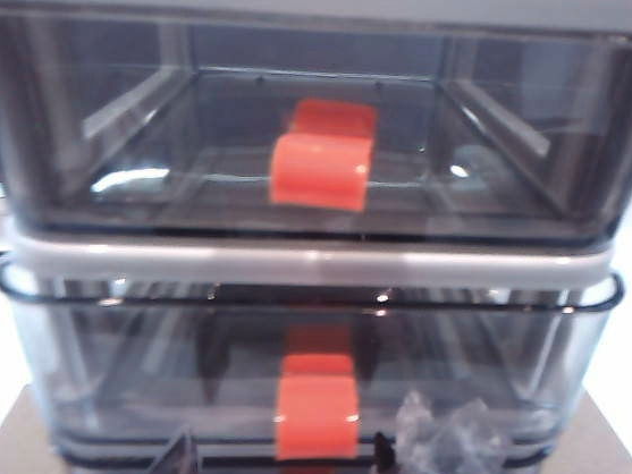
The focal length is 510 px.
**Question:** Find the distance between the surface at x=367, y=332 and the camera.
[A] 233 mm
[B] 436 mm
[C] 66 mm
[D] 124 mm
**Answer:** [D]

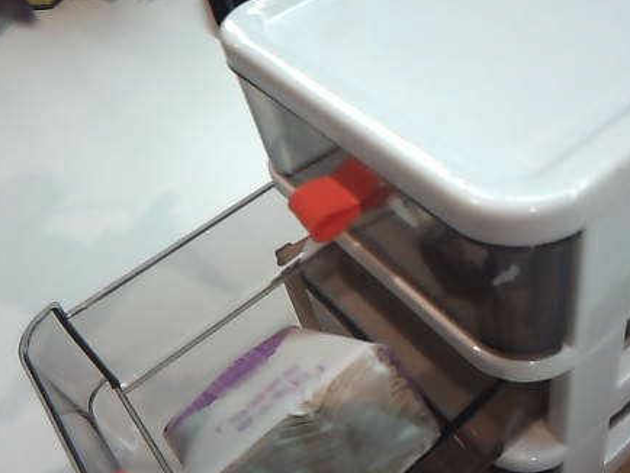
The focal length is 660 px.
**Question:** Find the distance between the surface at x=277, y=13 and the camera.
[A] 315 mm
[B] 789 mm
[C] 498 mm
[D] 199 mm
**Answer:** [D]

